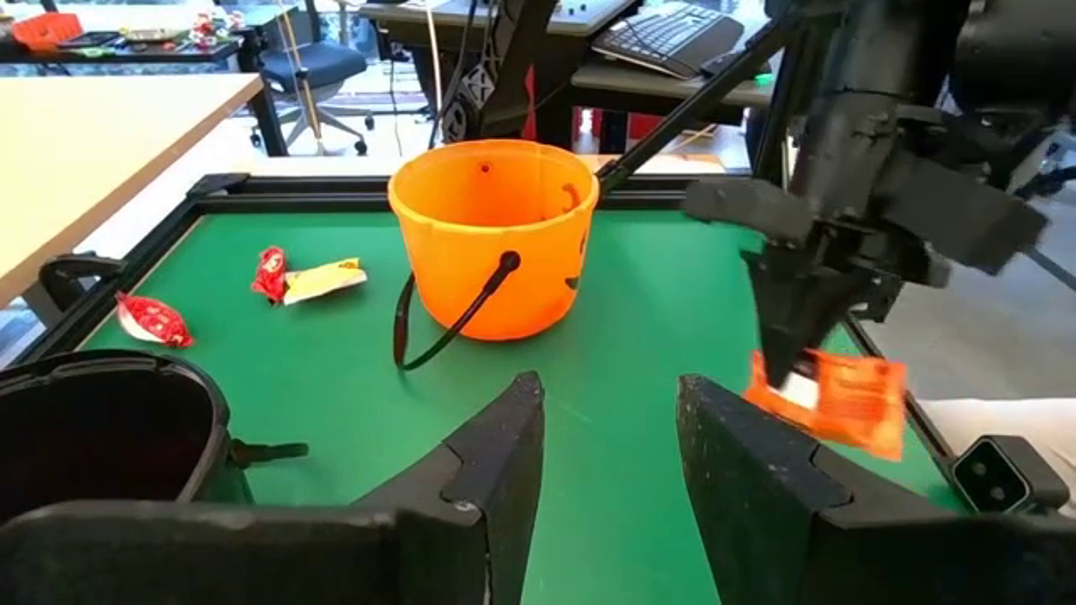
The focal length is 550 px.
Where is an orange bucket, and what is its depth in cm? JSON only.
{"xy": [491, 199], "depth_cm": 56.0}
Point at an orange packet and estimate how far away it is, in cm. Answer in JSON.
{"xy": [853, 417], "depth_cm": 29.0}
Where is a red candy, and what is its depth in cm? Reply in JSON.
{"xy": [152, 320], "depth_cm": 49.5}
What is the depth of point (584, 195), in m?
0.48
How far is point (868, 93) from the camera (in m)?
0.26
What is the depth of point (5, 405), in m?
0.29
